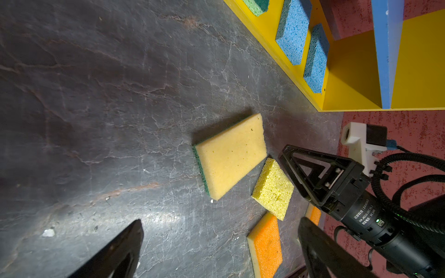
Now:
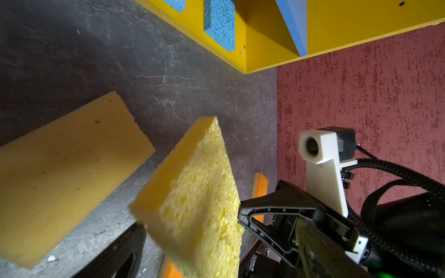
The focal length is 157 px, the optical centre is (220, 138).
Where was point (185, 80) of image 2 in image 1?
[284, 110]
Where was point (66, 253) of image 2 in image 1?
[215, 201]
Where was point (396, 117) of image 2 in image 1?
out of view
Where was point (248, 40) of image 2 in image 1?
[329, 85]
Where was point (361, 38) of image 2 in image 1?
out of view
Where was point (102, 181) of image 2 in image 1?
[242, 165]
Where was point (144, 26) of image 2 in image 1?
[273, 73]
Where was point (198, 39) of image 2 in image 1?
[297, 82]
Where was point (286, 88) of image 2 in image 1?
hidden
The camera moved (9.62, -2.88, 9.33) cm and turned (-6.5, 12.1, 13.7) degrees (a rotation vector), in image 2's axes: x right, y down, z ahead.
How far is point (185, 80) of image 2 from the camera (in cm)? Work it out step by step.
In image 1: (284, 110)
Lens distortion: small
Corrected for the turn = (284, 110) rotated by (6.5, -12.1, -13.7) degrees = (239, 83)
Shift in x = 239 - 185 = 54 px
Pixels from centre = 239 - 220 = 19 px
Depth = (focal length * move right - pixels from centre * move ahead) / shift = (157 * 9.62 - 19 * 9.33) / 54 = (1510.34 - 177.27) / 54 = 1333.07 / 54 = 24.7 cm
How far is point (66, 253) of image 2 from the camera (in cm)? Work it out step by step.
In image 1: (215, 201)
Lens distortion: small, but non-square pixels can throw off triangulation
Depth by eye ≈ 13.6 cm
